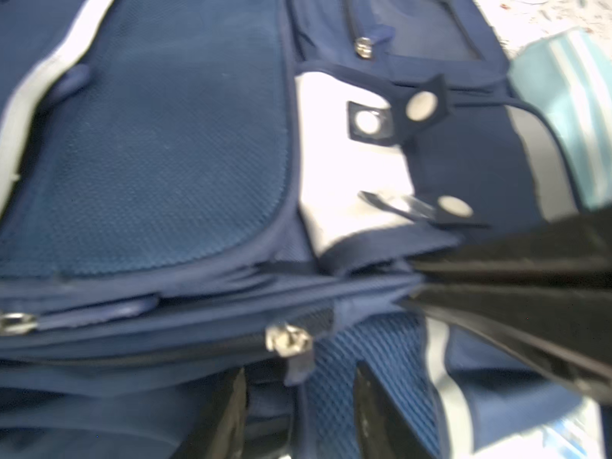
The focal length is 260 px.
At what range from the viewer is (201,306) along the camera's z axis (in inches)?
3.17

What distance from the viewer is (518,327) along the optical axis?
0.245 ft

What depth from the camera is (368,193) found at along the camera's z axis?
0.117m

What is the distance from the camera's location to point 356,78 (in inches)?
5.77

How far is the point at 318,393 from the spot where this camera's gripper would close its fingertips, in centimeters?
1.3

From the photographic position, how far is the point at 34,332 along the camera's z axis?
72 millimetres

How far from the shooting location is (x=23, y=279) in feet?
0.224

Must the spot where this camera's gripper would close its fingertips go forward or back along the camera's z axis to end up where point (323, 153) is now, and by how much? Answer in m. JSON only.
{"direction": "forward", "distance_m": 0.024}

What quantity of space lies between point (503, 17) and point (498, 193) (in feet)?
1.196

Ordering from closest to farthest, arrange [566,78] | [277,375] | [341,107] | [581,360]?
[581,360], [277,375], [341,107], [566,78]

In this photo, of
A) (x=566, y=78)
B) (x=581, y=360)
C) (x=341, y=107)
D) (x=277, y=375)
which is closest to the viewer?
(x=581, y=360)

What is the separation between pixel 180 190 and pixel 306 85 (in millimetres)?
87

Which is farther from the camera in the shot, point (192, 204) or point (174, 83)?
point (174, 83)

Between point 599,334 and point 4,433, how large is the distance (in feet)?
0.578

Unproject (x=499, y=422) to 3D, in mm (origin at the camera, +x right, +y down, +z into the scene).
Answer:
(84, 79, 115)

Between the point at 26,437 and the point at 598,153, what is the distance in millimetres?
396

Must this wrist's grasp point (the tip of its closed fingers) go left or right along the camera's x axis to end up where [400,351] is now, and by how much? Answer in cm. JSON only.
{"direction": "right", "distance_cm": 4.4}

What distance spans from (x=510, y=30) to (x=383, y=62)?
1.091ft

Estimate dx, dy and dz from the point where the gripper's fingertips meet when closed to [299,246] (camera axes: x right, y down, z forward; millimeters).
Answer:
(1, -44, 7)

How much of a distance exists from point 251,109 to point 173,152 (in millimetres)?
36

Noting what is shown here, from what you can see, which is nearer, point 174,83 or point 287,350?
point 287,350

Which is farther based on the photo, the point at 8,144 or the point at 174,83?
the point at 174,83

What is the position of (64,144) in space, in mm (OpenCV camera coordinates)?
(-86, -28, 88)

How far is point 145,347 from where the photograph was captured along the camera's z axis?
0.264ft

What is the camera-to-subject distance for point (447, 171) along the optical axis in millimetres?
147

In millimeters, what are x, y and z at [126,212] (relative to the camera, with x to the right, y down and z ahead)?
(-58, -5, 80)

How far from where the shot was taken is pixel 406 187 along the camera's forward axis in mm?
132
